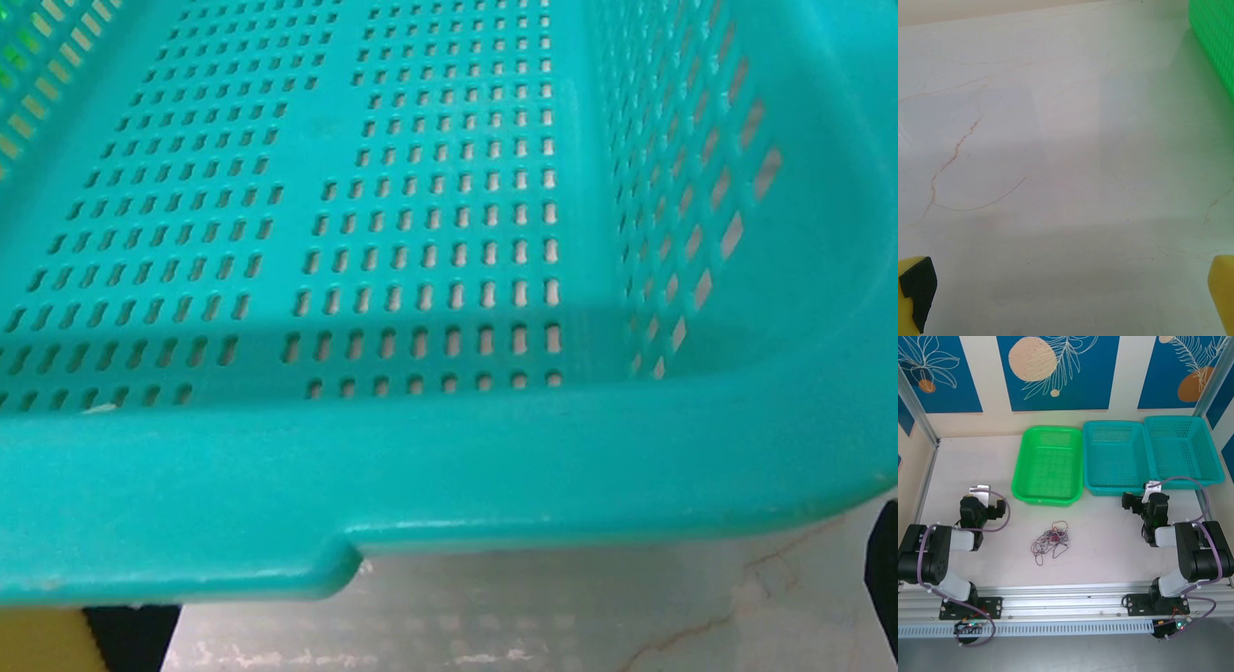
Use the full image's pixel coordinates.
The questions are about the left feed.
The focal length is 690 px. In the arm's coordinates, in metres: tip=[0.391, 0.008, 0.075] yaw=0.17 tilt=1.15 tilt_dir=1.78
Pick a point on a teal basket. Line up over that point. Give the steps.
Teal basket: pixel (488, 501)
Going straight down, the gripper lands at: (529, 528)
Offset right in the picture ~ 0.000 m
Offset up in the picture ~ -0.012 m (measured parallel to the ground, though from here the point appears above the landing spot)
Picture right, in the arm's axes = (cos(yaw), sin(yaw)) = (cos(0.17), sin(0.17)) = (0.986, 0.169)
Picture up, in the arm's axes = (-sin(yaw), cos(yaw)) = (-0.169, 0.986)
Move = offset right * picture right + offset up * picture up = 0.000 * (0.986, 0.169) + (-0.012) * (-0.169, 0.986) = (0.002, -0.012) m
Target = tip + move = (0.391, 0.008) + (0.002, -0.012) = (0.393, -0.004) m
Length of the move = sqrt(0.002**2 + (-0.012)**2) = 0.012 m
Lined up to begin with (within 0.02 m)? 0.012 < 0.02, so yes
